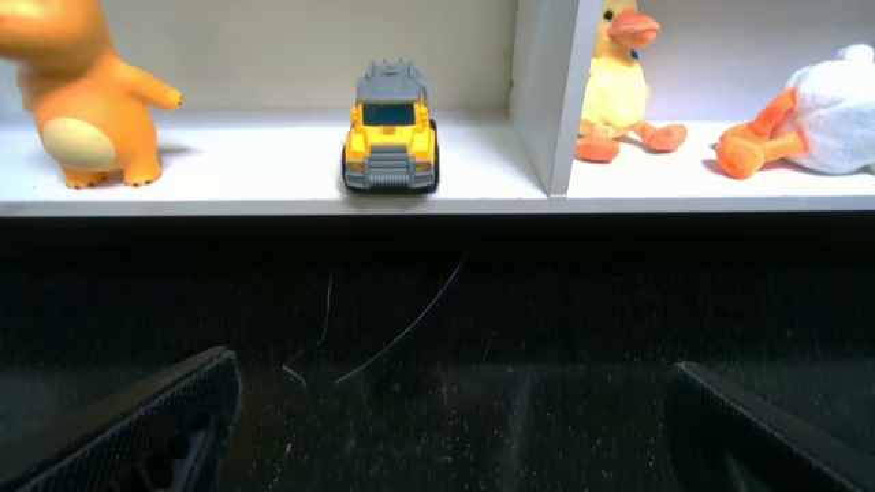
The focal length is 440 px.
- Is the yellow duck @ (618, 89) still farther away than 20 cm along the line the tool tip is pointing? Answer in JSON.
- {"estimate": true}
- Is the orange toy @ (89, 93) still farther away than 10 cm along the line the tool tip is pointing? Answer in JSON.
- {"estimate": true}
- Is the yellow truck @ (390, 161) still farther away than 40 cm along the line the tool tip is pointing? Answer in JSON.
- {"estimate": false}
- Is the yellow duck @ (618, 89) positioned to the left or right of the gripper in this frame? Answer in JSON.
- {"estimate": "right"}
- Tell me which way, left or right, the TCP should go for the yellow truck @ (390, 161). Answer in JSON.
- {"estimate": "left"}
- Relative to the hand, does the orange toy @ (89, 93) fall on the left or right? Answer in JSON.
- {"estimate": "left"}
